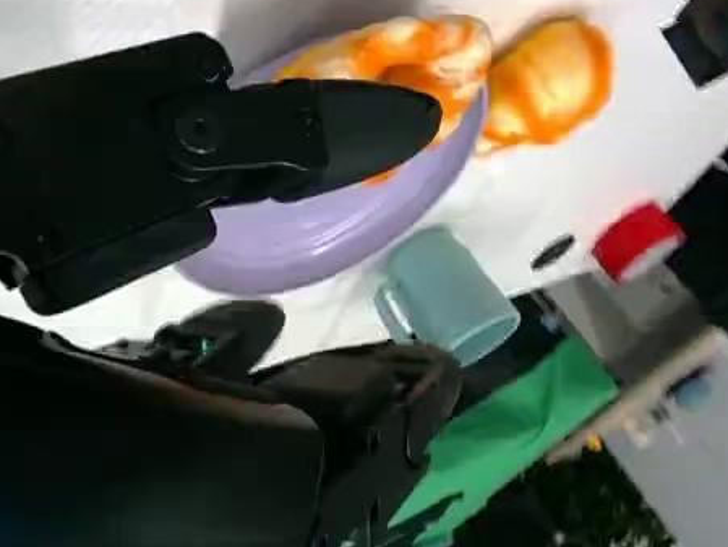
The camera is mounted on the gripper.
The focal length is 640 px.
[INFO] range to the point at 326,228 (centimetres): 41
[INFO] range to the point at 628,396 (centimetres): 219
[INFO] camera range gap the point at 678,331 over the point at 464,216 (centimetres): 159
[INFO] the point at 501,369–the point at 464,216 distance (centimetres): 66
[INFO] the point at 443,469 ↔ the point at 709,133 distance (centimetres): 61
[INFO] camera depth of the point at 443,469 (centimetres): 102
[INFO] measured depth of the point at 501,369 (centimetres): 115
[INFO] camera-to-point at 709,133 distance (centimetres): 70
